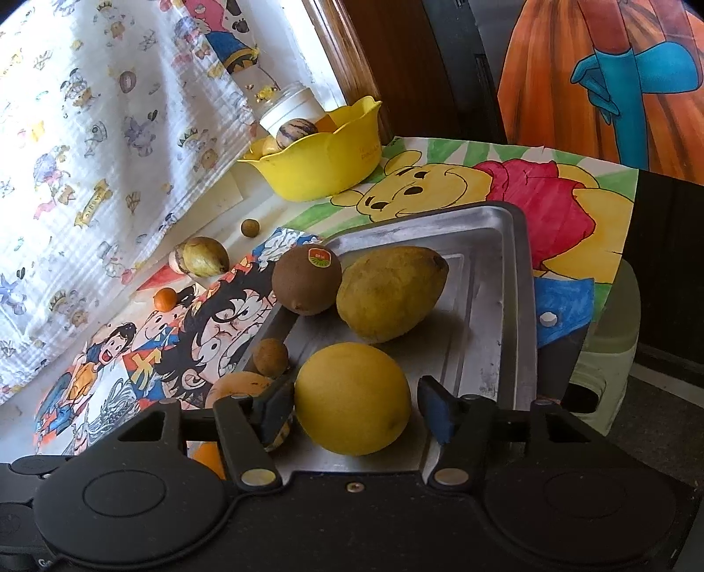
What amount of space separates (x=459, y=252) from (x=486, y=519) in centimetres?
22.5

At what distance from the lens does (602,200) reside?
0.242 metres

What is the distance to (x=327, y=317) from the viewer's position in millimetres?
259

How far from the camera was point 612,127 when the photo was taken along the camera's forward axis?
38.2 centimetres

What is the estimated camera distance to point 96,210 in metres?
0.327

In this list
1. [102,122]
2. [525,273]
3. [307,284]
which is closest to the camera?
[525,273]

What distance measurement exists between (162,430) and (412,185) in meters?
0.389

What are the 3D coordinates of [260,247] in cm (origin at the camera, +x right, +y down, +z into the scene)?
(-12.2, -7.2, 40.5)

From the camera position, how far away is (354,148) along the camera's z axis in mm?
376

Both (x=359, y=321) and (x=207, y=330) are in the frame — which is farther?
(x=207, y=330)

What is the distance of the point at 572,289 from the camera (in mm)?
166

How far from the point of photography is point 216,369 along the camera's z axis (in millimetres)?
266

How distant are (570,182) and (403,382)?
0.299 m

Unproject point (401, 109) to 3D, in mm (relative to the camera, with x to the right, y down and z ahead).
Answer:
(79, -337, 496)

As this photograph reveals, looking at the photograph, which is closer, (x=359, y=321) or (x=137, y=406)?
(x=359, y=321)

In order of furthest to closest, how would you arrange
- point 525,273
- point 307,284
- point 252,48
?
point 252,48, point 307,284, point 525,273

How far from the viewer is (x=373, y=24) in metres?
0.395

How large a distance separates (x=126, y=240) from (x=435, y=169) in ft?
1.440

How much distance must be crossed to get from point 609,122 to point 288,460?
66.8cm

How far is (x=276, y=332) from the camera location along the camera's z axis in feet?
0.861

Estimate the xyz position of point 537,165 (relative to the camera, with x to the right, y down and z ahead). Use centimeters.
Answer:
(21.0, -16.0, 31.4)

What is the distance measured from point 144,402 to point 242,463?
10.91 inches
